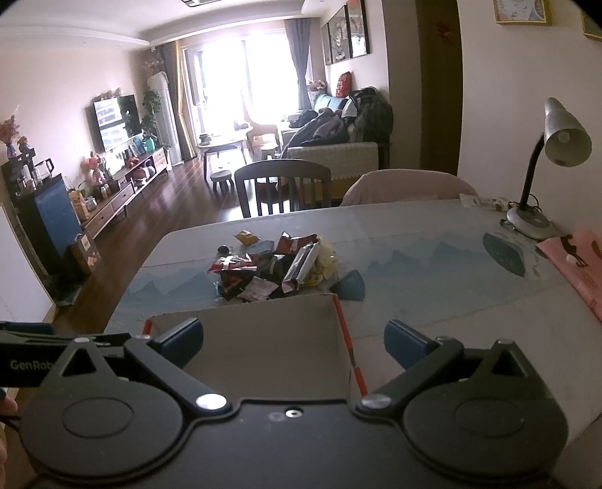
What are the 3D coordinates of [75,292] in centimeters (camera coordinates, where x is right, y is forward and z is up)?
(-180.2, 173.1, -27.9)

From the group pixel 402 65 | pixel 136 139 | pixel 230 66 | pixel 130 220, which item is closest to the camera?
pixel 402 65

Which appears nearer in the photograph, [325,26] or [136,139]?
[325,26]

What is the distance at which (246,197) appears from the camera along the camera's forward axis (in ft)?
4.25

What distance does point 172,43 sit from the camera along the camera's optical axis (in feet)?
10.80

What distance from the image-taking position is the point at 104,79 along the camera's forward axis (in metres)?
2.45

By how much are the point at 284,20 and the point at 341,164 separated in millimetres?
3504

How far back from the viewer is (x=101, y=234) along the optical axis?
2581 millimetres

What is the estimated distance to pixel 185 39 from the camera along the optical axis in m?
3.45

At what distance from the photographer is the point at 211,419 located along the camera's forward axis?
50 millimetres

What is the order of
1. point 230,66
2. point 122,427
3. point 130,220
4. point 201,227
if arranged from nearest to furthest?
point 122,427 < point 201,227 < point 130,220 < point 230,66

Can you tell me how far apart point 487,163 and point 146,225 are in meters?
2.98

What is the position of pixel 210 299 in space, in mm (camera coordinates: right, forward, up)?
(-176, 544, -84)

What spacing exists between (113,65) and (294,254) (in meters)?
4.20

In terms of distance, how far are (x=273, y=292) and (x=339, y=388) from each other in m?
0.23

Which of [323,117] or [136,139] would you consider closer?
[323,117]

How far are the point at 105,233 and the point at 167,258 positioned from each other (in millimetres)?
2676

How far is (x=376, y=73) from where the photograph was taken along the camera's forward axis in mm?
2008

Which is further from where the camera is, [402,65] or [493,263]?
[402,65]

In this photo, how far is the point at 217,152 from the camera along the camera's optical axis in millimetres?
3676

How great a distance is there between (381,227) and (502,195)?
707 millimetres

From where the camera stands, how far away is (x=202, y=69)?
12.568 feet

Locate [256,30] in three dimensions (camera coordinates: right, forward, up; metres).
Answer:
(-0.678, 3.504, 3.818)
